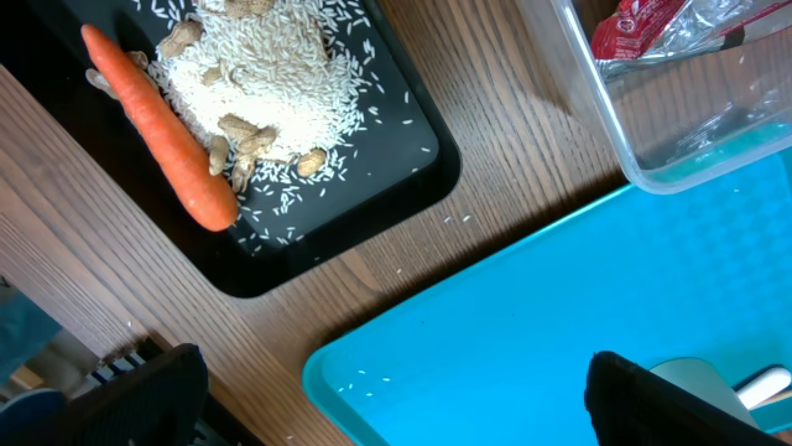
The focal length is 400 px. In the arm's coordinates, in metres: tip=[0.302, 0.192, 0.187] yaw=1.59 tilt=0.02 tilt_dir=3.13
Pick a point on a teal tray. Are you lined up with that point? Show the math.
Teal tray: at (650, 279)
Spot straight below the gripper: (396, 151)
Offset right in the picture ≈ 0.199 m
Offset up in the picture ≈ -0.098 m
Picture right, in the arm's axes = (cos(yaw), sin(yaw)) = (cos(1.59), sin(1.59)) = (-0.019, 1.000)
Picture up, in the arm's axes = (-sin(yaw), cos(yaw)) = (-1.000, -0.019)
Move = offset right * picture right + offset up * picture up = 0.199 * (-0.019, 1.000) + (-0.098) * (-1.000, -0.019) = (0.094, 0.201) m
Goal = tip + move = (0.302, 0.192) + (0.094, 0.201) = (0.396, 0.393) m
Length of the move = sqrt(0.094^2 + 0.201^2) = 0.222 m
Lined up (within 0.02 m)? 0.222 >= 0.02, so no
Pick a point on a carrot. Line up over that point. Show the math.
Carrot: at (204, 193)
Spot straight below the gripper: (396, 151)
Offset right in the picture ≈ -0.122 m
Offset up in the picture ≈ -0.023 m
Picture right, in the arm's axes = (cos(yaw), sin(yaw)) = (cos(1.59), sin(1.59)) = (-0.019, 1.000)
Picture up, in the arm's axes = (-sin(yaw), cos(yaw)) = (-1.000, -0.019)
Move = offset right * picture right + offset up * picture up = -0.122 * (-0.019, 1.000) + (-0.023) * (-1.000, -0.019) = (0.025, -0.122) m
Goal = tip + move = (0.302, 0.192) + (0.025, -0.122) = (0.327, 0.070) m
Length of the move = sqrt(0.025^2 + (-0.122)^2) = 0.125 m
Lined up already (within 0.02 m)? 0.125 >= 0.02, so no
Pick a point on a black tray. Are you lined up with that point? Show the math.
Black tray: at (400, 177)
Spot straight below the gripper: (396, 151)
Offset right in the picture ≈ 0.003 m
Offset up in the picture ≈ -0.019 m
Picture right, in the arm's axes = (cos(yaw), sin(yaw)) = (cos(1.59), sin(1.59)) = (-0.019, 1.000)
Picture up, in the arm's axes = (-sin(yaw), cos(yaw)) = (-1.000, -0.019)
Move = offset right * picture right + offset up * picture up = 0.003 * (-0.019, 1.000) + (-0.019) * (-1.000, -0.019) = (0.019, 0.003) m
Goal = tip + move = (0.302, 0.192) + (0.019, 0.003) = (0.321, 0.195) m
Length of the move = sqrt(0.019^2 + 0.003^2) = 0.019 m
Lined up (within 0.02 m)? 0.019 < 0.02, so yes
